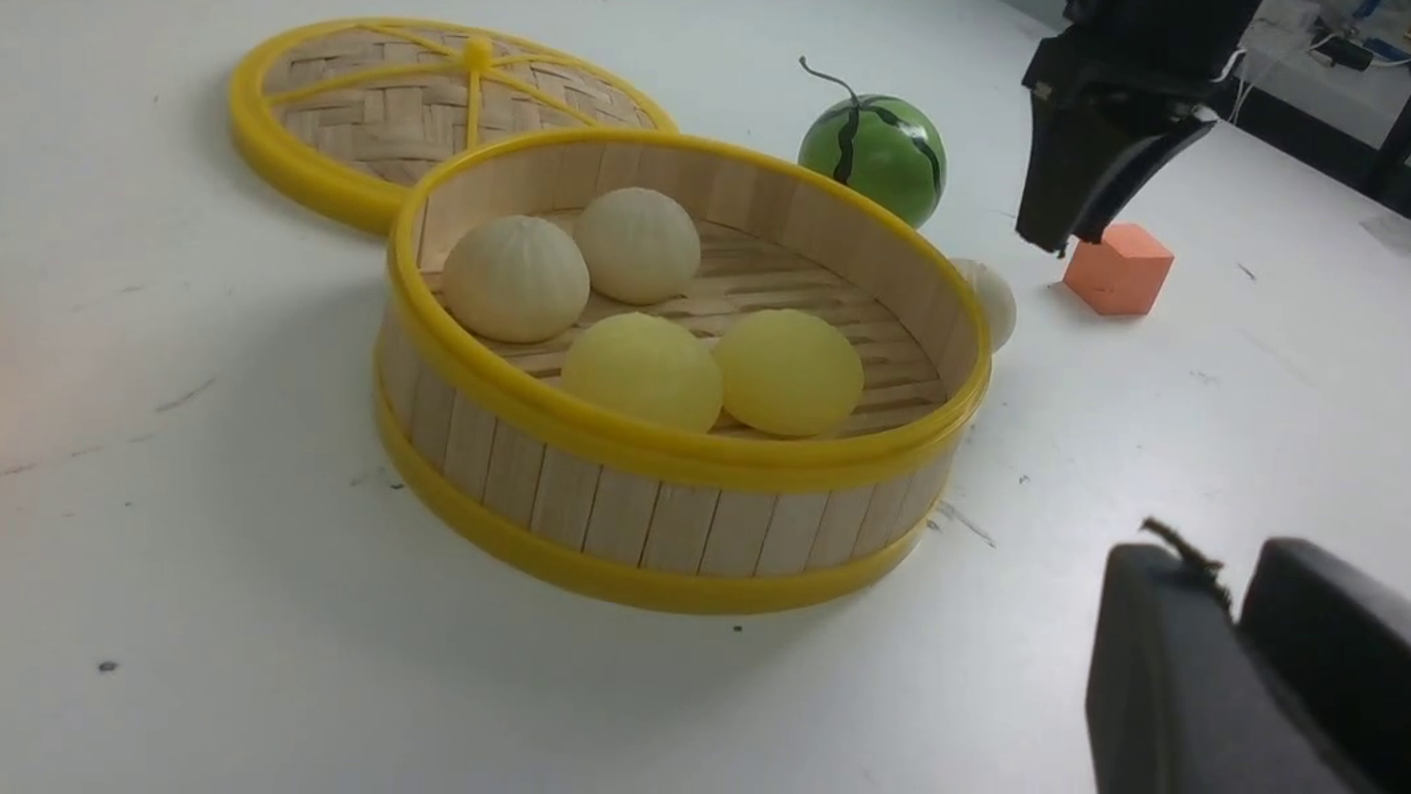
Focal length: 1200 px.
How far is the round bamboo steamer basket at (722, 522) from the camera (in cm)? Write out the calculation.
True size: about 19.6 cm
Opposite edges: (385, 315), (963, 431)
Size in pixels = sqrt((963 - 385)^2 + (431 - 315)^2) = 590 px
Distance = focal length * true size / size in pixels = 1200 * 19.6 / 590 = 39.9 cm
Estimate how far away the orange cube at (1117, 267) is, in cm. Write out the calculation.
True size: about 5.2 cm
Opposite edges: (1097, 312), (1137, 226)
Size in pixels = sqrt((1137 - 1097)^2 + (312 - 226)^2) = 95 px
Distance = focal length * true size / size in pixels = 1200 * 5.2 / 95 = 65.7 cm
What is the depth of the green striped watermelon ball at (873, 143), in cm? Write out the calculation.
True size: about 7.0 cm
Opposite edges: (821, 116), (944, 182)
Size in pixels = sqrt((944 - 821)^2 + (182 - 116)^2) = 140 px
Distance = focal length * true size / size in pixels = 1200 * 7.0 / 140 = 60.0 cm
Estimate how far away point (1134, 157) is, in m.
0.479
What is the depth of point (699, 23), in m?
0.877
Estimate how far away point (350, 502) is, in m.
0.389
